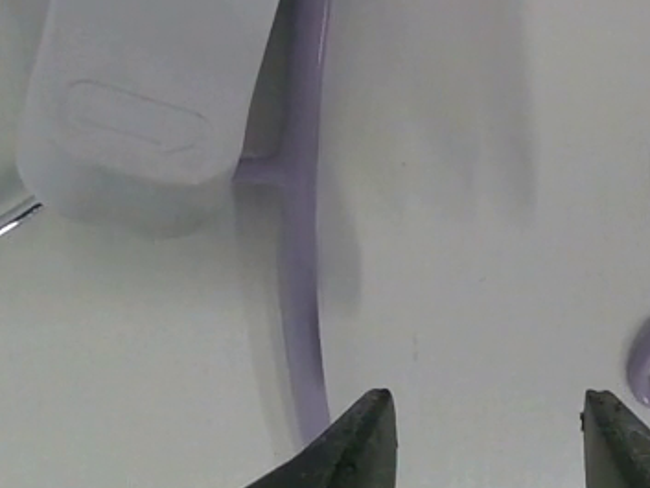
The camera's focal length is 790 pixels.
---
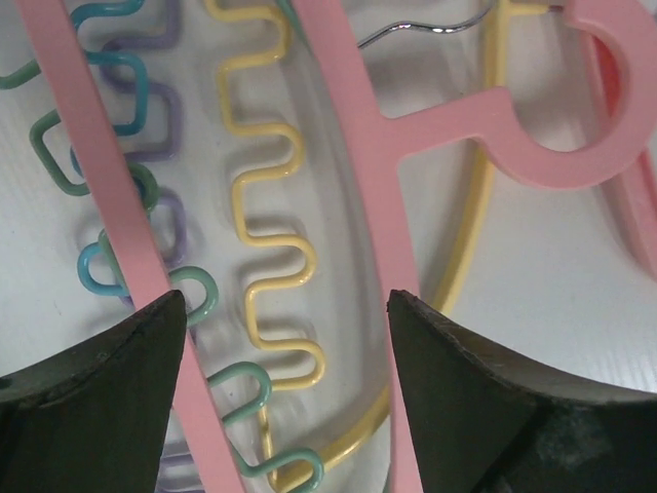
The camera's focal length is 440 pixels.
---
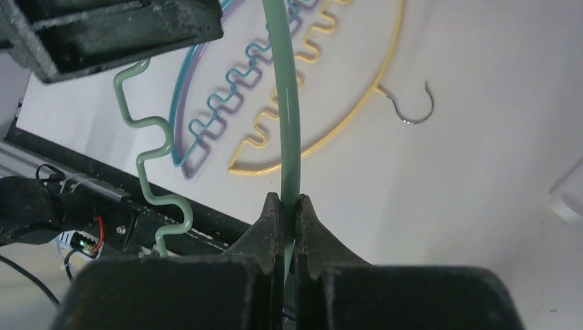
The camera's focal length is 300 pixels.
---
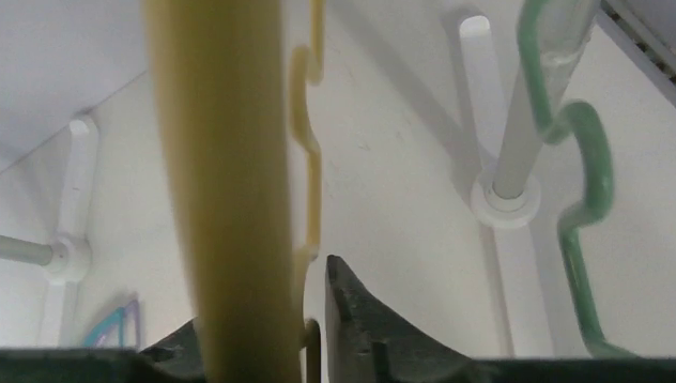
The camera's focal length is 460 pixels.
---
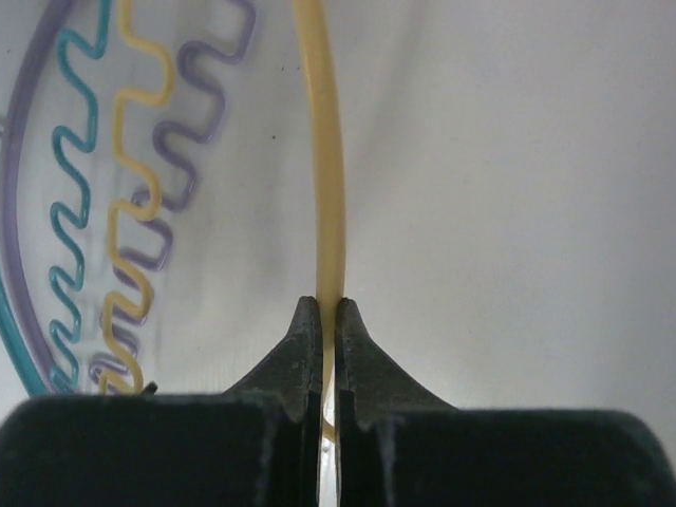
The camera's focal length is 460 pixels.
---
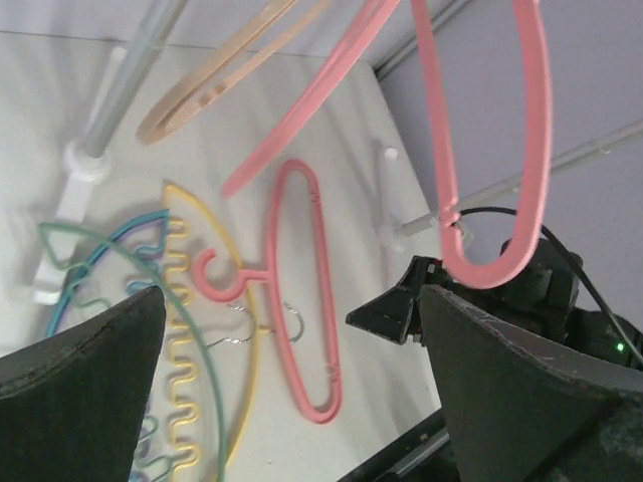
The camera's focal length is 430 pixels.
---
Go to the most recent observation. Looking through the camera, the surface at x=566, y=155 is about 55.8 cm away.
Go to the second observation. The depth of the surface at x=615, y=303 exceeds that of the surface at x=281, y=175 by 3.0 cm.
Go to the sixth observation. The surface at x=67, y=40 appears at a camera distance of 57.3 cm.
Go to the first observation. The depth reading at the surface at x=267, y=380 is 16.4 cm.
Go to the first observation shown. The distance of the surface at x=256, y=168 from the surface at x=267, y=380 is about 4.3 cm.
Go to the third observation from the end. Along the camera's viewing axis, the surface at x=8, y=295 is 56.3 cm out.
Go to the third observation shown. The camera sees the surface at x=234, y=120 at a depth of 45.3 cm.
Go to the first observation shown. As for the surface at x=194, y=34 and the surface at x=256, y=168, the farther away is the surface at x=256, y=168.
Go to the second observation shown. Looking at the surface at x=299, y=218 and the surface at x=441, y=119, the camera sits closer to the surface at x=441, y=119.
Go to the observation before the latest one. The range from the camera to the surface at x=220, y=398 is 3.5 cm.
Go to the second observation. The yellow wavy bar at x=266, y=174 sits 19.1 cm from the camera.
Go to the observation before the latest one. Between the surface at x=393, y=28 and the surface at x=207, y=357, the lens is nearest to the surface at x=393, y=28.
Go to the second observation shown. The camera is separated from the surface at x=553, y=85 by 20.4 cm.
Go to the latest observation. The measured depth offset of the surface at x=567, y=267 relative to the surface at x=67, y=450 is 31.9 cm.
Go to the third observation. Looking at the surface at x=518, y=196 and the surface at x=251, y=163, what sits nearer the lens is the surface at x=518, y=196.
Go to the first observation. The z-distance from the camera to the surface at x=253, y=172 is 15.3 cm.
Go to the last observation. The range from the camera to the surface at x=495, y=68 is 82.5 cm.
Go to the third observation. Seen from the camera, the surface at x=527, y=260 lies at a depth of 34.7 cm.
